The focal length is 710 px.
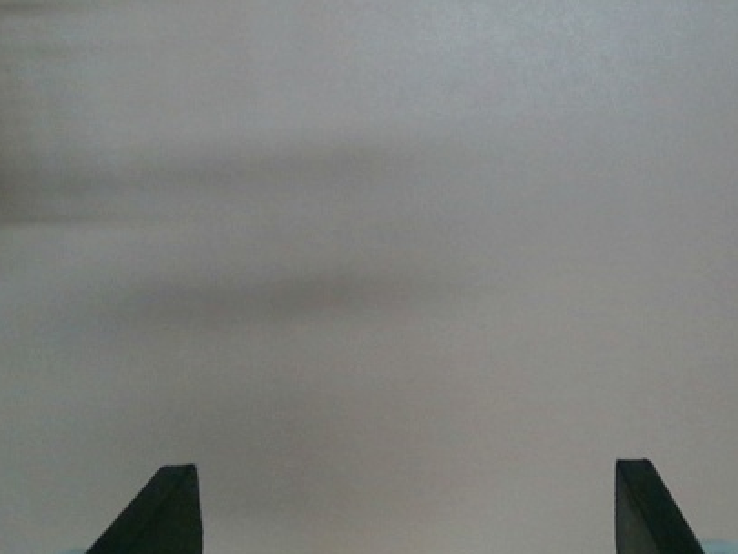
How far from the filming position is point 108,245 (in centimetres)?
59.0

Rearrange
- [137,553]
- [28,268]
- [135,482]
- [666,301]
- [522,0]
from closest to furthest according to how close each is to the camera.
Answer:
1. [137,553]
2. [522,0]
3. [666,301]
4. [28,268]
5. [135,482]

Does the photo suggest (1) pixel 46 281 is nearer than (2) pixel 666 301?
No

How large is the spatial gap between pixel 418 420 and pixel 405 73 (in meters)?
0.287

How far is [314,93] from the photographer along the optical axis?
1.783ft

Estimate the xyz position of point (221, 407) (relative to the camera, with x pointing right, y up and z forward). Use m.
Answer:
(-0.121, -0.108, 0.620)

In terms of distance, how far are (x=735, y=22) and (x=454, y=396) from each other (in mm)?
375

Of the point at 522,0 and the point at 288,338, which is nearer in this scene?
the point at 522,0

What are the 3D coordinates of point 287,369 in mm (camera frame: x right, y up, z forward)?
(-66, -75, 606)

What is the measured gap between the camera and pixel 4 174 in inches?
22.92

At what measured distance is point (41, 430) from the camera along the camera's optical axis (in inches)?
25.17

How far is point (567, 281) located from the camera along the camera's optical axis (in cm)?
56.5

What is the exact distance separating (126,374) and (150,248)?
11.1 cm

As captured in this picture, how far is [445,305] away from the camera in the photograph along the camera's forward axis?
0.579 meters

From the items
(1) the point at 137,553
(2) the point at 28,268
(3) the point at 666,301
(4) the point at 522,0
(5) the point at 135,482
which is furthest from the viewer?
(5) the point at 135,482

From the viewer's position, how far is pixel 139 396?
0.623 metres

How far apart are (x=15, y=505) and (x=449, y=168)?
472 millimetres

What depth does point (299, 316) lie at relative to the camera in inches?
23.33

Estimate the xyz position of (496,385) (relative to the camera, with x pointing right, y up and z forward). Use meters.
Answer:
(0.108, -0.091, 0.594)

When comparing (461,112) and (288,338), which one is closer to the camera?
(461,112)

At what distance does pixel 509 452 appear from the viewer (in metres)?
0.610

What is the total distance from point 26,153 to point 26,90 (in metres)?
0.049

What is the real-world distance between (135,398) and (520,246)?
1.128 ft
